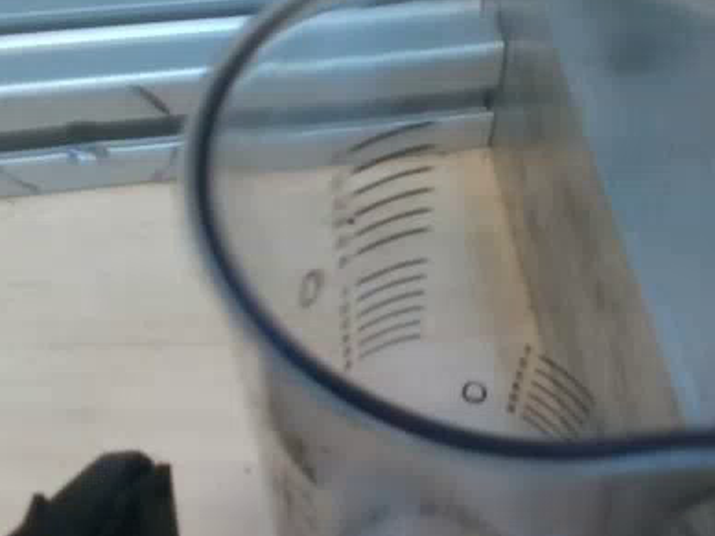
what is distance of pixel x=56, y=319 to the camera
[centimetres]
=> 20.8
If I'm looking through this camera, how far away is the aluminium rail located at x=0, y=89? [centimetres]
=> 20.5
How long would a straight line from the aluminium rail located at x=0, y=89 to pixel x=56, y=319 be? [centimetres]
=> 4.2
So how far away from us is pixel x=452, y=81 in this picture? [centimetres]
=> 22.0
Which is farther away in this picture, pixel x=465, y=17 or pixel x=688, y=472?
=> pixel x=465, y=17
depth of pixel x=316, y=137
[centimetres]
=> 22.4
Looking at this photo, what's the depth of pixel x=457, y=306? [centimetres]
=> 21.3
Distance between pixel x=316, y=137 and pixel x=688, y=472 please
[centimetres]
=> 10.7
